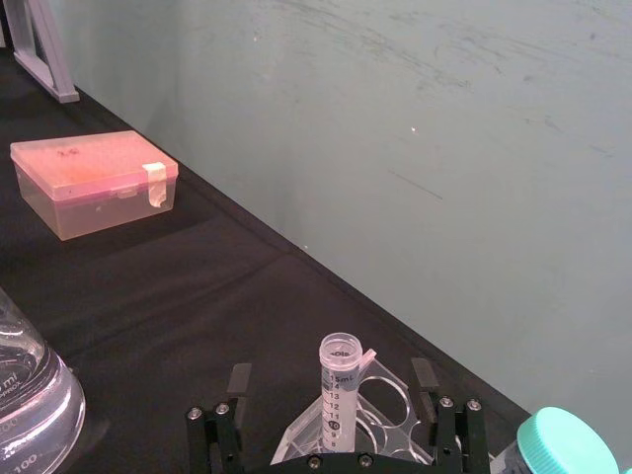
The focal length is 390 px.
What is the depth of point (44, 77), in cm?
55.3
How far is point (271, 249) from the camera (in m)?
0.405
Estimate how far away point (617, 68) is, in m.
0.477
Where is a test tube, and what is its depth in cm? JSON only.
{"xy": [341, 350], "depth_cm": 16.6}
